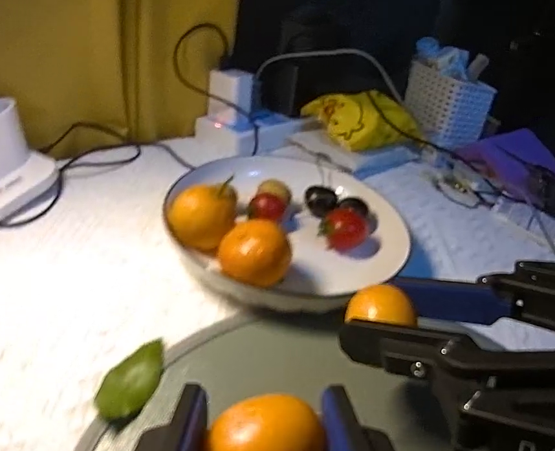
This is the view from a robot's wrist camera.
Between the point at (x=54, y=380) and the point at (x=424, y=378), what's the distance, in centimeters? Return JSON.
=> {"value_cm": 17.3}
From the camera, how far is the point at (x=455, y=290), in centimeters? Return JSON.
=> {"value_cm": 15.6}
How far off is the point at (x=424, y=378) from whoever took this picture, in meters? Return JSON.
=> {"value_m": 0.118}
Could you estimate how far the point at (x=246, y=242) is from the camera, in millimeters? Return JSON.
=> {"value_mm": 222}
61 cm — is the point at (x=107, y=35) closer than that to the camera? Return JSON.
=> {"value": true}
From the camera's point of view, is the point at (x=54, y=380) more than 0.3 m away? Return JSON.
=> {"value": false}
